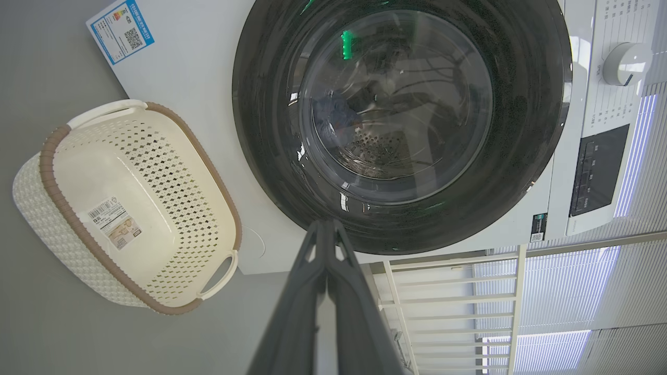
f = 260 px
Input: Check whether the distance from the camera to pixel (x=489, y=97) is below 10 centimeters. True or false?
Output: False.
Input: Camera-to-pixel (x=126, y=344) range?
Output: 37.6 centimeters.
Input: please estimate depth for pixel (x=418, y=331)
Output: 156.5 centimeters.
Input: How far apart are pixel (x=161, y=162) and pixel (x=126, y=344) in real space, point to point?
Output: 29.0 centimeters.
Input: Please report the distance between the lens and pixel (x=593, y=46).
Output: 28.9 centimeters.
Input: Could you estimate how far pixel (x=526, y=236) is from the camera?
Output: 43.5 centimeters.
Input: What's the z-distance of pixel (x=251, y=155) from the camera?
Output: 40.8 centimeters.
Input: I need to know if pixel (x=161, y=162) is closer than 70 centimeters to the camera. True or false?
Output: True.
